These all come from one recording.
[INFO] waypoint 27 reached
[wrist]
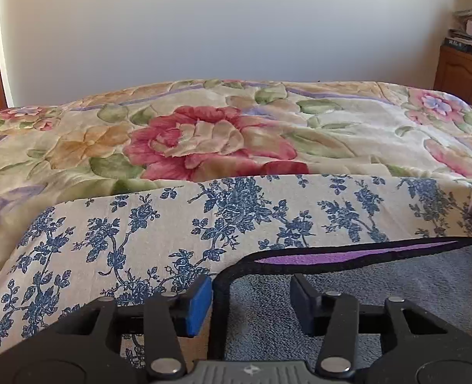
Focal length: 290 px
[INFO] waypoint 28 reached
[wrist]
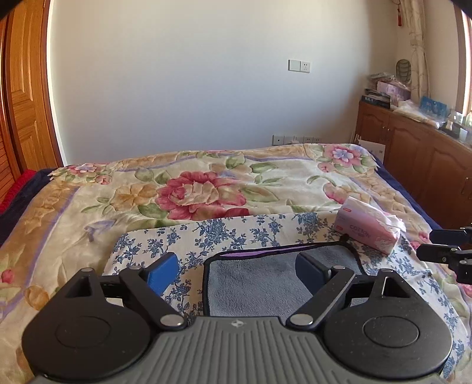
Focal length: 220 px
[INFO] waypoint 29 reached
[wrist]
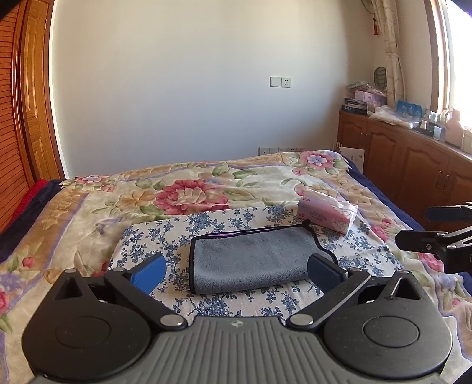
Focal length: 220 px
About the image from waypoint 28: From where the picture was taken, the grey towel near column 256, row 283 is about 354 mm away.
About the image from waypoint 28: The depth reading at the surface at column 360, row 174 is 794 mm.
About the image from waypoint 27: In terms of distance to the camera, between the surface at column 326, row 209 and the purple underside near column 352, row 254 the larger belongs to the surface at column 326, row 209.
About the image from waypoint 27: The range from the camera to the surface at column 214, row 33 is 1253 mm.
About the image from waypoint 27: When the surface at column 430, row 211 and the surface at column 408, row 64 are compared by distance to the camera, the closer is the surface at column 430, row 211.
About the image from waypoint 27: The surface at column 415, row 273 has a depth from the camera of 187 mm.
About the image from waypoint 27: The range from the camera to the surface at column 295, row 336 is 150 mm.
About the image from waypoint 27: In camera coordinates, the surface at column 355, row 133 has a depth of 487 mm.
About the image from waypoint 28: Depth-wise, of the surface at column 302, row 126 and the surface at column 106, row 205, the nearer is the surface at column 106, row 205.
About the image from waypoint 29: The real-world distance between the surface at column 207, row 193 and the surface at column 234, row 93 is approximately 1132 mm.
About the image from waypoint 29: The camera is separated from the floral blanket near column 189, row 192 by 827 mm.
